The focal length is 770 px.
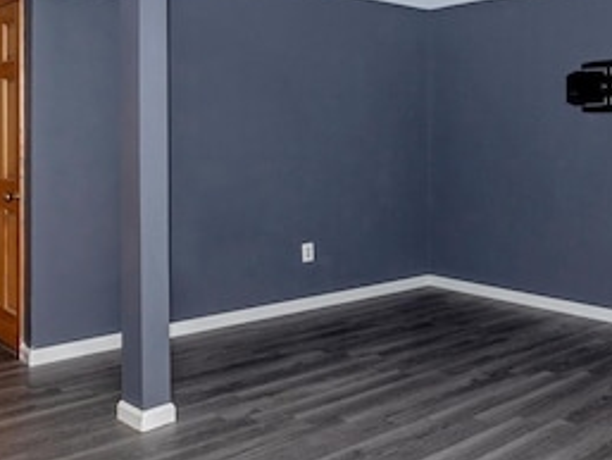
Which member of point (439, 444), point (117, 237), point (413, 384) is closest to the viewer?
point (439, 444)

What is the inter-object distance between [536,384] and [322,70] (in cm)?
293

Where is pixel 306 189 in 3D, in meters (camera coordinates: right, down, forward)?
(0.02, -0.31, 5.81)

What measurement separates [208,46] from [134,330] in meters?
2.28

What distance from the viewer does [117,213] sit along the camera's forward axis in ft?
17.2

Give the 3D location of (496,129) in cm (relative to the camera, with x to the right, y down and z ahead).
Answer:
(149, -78, 582)

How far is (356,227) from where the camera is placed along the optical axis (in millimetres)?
6077

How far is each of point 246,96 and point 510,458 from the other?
326 centimetres

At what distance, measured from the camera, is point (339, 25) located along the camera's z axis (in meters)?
5.84

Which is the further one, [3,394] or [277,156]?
[277,156]

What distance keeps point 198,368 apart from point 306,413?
1.01 m

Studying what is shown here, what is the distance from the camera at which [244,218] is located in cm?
555

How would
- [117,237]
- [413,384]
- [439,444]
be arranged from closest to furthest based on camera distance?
[439,444], [413,384], [117,237]

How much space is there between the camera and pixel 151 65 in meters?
3.68

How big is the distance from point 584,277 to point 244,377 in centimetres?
248

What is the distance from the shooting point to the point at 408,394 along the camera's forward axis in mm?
3948

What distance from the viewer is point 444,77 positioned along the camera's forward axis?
20.5 feet

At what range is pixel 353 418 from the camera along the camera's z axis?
3.68 meters

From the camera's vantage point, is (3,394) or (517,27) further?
(517,27)

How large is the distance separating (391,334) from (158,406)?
179cm

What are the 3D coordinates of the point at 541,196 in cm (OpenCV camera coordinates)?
(175, -25, 552)

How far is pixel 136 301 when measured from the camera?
148 inches

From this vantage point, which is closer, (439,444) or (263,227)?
(439,444)
